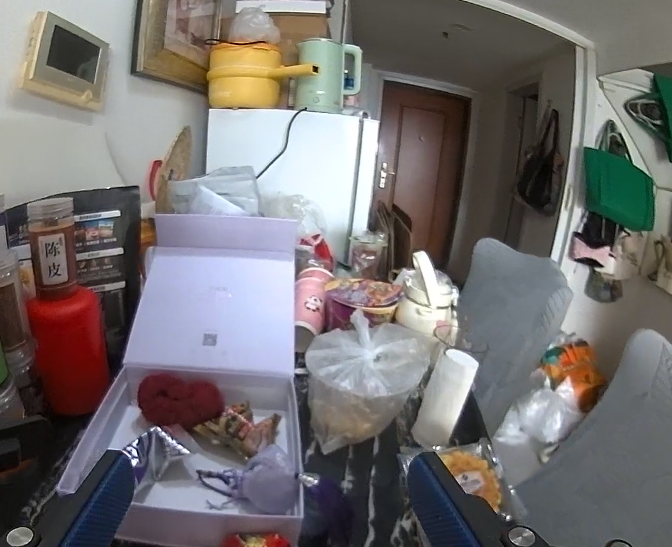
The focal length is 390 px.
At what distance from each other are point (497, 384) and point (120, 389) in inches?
25.56

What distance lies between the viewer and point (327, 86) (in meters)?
1.09

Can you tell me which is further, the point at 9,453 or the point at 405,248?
the point at 405,248

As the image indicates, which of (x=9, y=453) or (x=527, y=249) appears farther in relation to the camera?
(x=527, y=249)

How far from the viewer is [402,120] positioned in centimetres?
379.3

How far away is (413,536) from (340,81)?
1.16m

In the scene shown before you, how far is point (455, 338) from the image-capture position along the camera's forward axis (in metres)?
0.60

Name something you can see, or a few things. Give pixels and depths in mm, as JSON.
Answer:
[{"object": "bagged bowl", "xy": [362, 382], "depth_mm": 426}, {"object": "white cup", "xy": [445, 394], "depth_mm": 438}, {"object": "red fluffy scrunchie", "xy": [178, 398], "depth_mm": 407}, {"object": "lilac drawstring pouch", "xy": [270, 486], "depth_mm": 306}, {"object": "open lilac box", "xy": [216, 525], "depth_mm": 261}, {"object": "dark purple pouch", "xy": [327, 515], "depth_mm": 292}]

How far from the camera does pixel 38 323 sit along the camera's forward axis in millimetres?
349

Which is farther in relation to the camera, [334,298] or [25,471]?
[334,298]

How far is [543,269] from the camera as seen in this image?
0.80 m

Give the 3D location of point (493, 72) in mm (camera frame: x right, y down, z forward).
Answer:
(1345, -1700, 2763)

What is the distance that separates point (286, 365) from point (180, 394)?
0.455 feet

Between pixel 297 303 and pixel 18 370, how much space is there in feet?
1.50

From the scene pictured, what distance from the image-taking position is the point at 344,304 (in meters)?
0.63

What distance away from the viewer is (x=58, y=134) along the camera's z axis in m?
0.55

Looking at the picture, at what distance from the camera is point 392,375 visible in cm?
44.4

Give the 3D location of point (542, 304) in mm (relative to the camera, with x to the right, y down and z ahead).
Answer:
(390, 41, 660)
